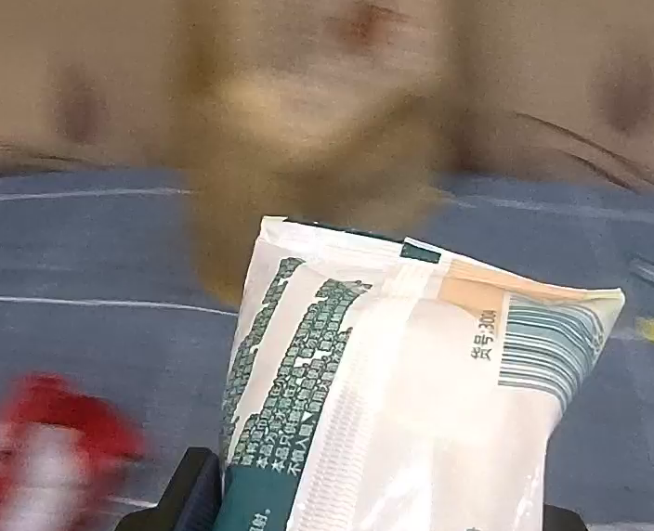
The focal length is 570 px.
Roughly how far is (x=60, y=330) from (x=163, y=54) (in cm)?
22.1

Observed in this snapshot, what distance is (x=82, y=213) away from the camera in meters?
0.412

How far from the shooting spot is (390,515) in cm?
8.2

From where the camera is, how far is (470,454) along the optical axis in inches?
3.41

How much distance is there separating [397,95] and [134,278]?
195 mm

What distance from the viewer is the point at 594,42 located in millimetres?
351

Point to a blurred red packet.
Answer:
[18,488]

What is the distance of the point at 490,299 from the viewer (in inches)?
4.25

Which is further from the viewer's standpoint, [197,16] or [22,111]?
[22,111]

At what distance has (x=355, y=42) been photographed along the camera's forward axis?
274mm

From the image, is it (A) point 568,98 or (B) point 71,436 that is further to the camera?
(A) point 568,98

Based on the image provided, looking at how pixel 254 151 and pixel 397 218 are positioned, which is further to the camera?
pixel 397 218

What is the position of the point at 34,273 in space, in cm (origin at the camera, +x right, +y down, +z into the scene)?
(-20.2, 0.2, 35.9)

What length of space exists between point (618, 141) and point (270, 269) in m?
0.370

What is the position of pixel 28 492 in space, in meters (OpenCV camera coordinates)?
(-0.127, 0.092, 0.203)

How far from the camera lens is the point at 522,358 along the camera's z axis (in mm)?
97

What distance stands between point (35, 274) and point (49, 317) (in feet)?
0.172

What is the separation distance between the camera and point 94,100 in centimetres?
43.7
